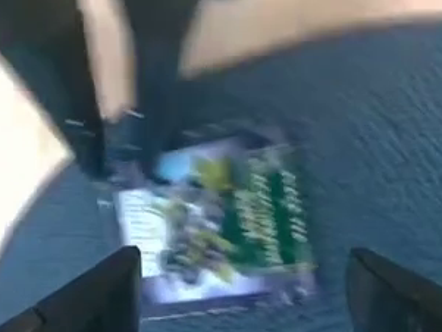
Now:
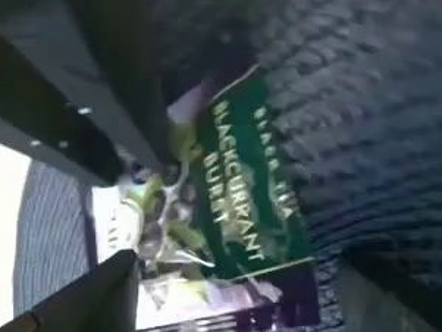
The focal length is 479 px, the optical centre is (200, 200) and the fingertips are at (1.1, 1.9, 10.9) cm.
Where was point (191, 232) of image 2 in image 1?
[220, 240]
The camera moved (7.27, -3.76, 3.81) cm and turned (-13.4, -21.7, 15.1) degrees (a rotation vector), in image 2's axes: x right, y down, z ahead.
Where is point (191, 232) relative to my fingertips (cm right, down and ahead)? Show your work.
Match in image 1: (220, 240)
Lens distortion: small
With the camera's turn undone = (220, 240) rotated by (13.4, 21.7, -15.1) degrees = (409, 92)
Shift in x = 409 - 191 = 218 px
Pixels from centre = 409 - 200 = 209 px
Depth = (focal length * move right - pixels from centre * move ahead) / shift = (479 * 7.27 - 209 * 3.81) / 218 = (3482.33 - 796.29) / 218 = 2686.04 / 218 = 12.3 cm
Right of the camera = (x - centre x) * depth / focal length = (191 - 200) * 12.3 / 479 = -0.2 cm
Down from the camera = (y - centre y) * depth / focal length = (232 - 200) * 12.3 / 479 = 0.8 cm
From the fingertips = (right, down, depth) - fingertips = (-0.2, 0.8, 12.3) - (1.1, 1.9, 10.9) = (-1.3, -1.1, 1.4) cm
Would closing now pinch that exact spot? no
